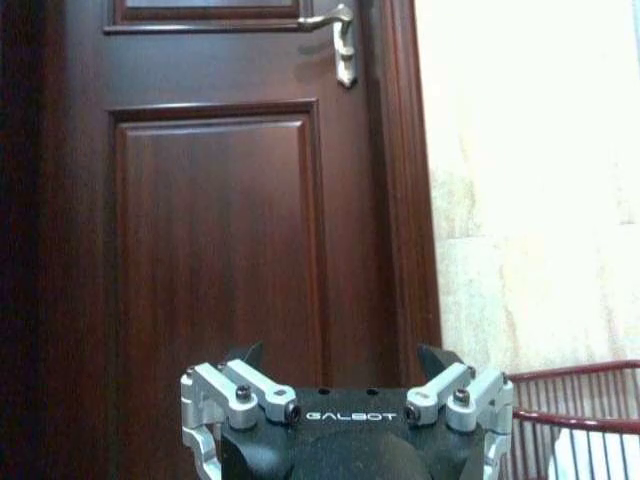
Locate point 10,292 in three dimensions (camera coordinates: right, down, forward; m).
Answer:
(-0.541, 0.064, 0.554)

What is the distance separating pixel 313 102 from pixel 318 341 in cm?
38.9

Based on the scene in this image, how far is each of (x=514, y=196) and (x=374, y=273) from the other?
29.9 cm

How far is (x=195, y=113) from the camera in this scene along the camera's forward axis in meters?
0.692

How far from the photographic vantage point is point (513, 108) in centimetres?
66.0

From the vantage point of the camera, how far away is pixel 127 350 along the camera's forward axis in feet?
2.104

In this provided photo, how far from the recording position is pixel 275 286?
682 mm

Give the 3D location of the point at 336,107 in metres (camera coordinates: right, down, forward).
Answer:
(0.024, -0.226, 0.724)

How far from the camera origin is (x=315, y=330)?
683 millimetres

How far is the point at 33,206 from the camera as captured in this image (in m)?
0.612

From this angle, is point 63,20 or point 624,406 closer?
point 624,406

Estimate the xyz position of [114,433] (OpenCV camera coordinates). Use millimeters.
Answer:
(-412, 279, 628)

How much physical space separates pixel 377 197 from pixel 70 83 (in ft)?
2.159

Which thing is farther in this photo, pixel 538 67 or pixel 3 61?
pixel 538 67

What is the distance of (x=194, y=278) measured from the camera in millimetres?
667

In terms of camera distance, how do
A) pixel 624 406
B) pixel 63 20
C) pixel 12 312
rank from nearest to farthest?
pixel 12 312 → pixel 624 406 → pixel 63 20

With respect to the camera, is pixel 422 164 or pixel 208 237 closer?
pixel 422 164

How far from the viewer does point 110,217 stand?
0.656 m

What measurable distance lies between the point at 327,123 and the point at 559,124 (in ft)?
1.572

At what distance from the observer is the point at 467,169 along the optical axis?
638 mm

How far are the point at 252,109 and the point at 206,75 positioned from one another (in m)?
0.113

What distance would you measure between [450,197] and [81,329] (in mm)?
746

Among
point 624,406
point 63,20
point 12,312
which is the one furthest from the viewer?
point 63,20
